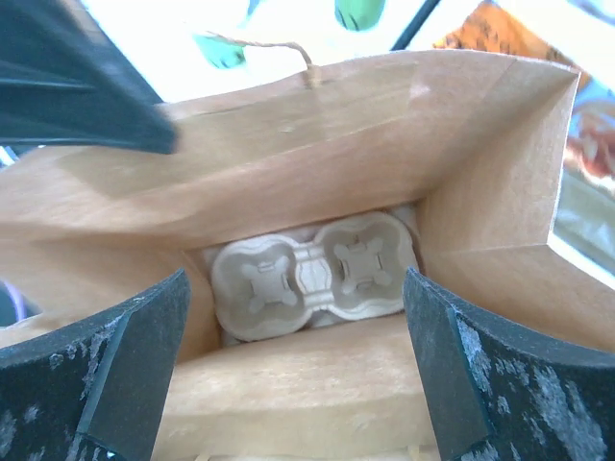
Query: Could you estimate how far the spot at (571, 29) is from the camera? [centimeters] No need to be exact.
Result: 24 centimeters, roughly.
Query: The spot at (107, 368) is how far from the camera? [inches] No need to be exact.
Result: That's 3 inches.
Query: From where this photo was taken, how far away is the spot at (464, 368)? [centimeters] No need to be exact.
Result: Approximately 9 centimeters.
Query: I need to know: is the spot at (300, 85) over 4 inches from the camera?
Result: yes
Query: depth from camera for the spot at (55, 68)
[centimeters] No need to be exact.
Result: Approximately 12 centimeters.
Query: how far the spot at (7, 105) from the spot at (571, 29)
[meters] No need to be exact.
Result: Approximately 0.31 meters.
